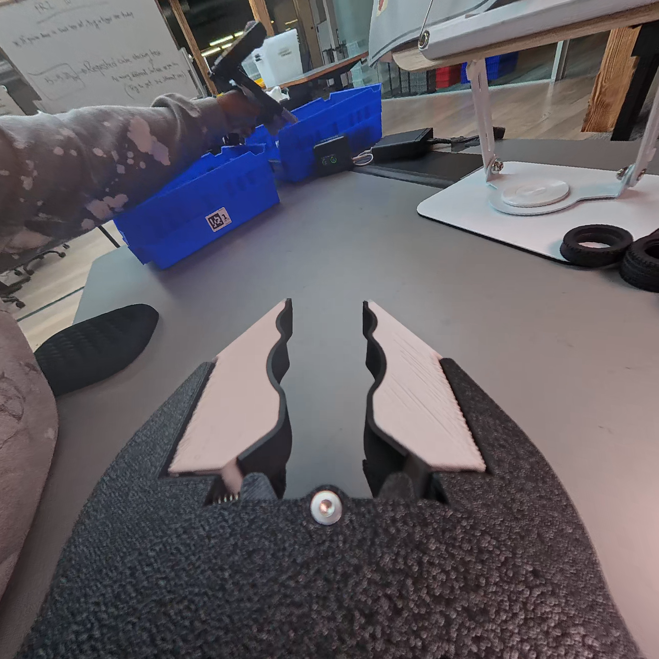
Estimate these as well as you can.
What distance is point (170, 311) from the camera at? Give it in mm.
384 mm
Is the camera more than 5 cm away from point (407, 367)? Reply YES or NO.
YES
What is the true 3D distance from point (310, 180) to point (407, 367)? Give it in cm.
64.0 cm
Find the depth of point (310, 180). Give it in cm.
62.3 cm
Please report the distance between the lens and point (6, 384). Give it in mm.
237 mm
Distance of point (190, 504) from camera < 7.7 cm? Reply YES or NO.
YES
